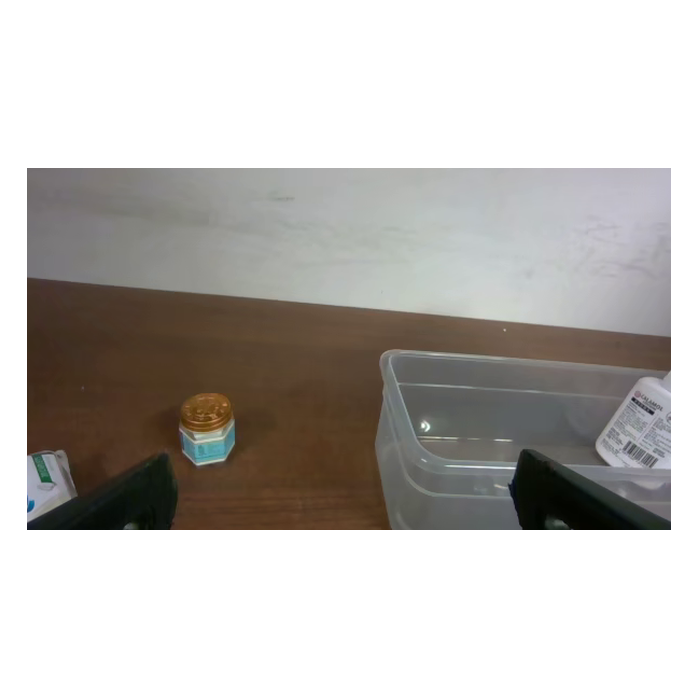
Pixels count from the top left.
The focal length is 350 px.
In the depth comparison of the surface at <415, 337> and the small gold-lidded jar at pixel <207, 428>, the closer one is the small gold-lidded jar at pixel <207, 428>.
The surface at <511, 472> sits 217 mm from the camera.
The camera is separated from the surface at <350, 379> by 441 mm.
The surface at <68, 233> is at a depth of 532 mm.
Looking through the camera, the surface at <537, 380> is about 340 mm away.
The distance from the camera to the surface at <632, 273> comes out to 665 mm.
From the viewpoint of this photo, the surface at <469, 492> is 227 mm away.
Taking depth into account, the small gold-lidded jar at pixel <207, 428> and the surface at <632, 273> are 792 mm apart.
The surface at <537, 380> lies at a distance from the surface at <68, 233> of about 680 mm.
